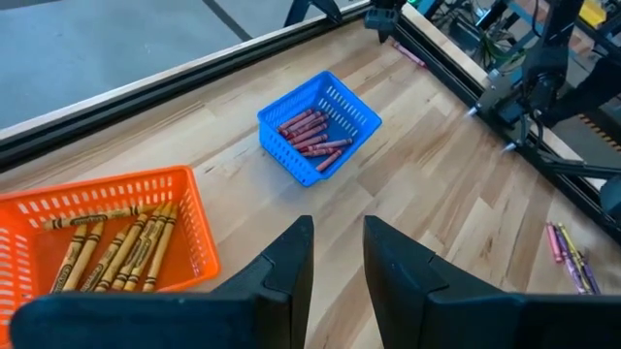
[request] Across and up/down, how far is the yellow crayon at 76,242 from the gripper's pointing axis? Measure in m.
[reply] In gripper coordinates, pointing the fingers straight at the yellow crayon at 76,242 calls for a shift of 0.223 m to the left and 0.096 m down.
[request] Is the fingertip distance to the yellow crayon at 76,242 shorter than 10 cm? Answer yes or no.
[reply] No.
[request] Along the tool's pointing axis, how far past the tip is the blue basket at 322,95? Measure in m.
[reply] I'd say 0.393 m.
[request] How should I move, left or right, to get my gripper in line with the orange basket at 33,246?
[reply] That's left.
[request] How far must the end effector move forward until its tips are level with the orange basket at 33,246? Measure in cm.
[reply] That'd be 13.6 cm.
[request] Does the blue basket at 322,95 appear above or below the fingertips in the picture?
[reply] In the picture, the blue basket at 322,95 is above the fingertips.
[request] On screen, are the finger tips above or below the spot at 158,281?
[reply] The finger tips appear above the spot at 158,281 in the photo.
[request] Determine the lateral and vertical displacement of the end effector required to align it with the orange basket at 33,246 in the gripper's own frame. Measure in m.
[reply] Move the gripper 0.253 m to the left and 0.094 m down.
